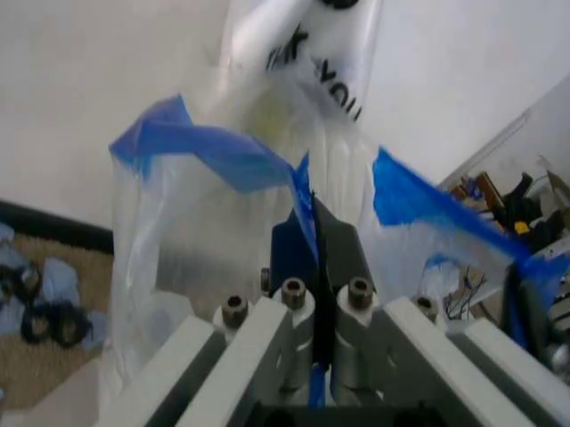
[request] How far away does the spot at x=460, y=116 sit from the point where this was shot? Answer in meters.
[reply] 0.569 metres
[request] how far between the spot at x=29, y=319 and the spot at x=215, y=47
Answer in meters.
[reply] 0.411 metres
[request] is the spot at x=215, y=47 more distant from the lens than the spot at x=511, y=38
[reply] no
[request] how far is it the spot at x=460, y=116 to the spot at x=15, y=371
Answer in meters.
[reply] 0.807 metres
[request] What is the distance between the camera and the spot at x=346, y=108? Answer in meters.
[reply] 0.392 metres
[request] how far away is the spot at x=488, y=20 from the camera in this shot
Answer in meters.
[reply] 0.443 metres
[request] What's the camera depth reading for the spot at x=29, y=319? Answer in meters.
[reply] 0.431 metres
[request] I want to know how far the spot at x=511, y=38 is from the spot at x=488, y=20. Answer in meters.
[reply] 0.071 metres
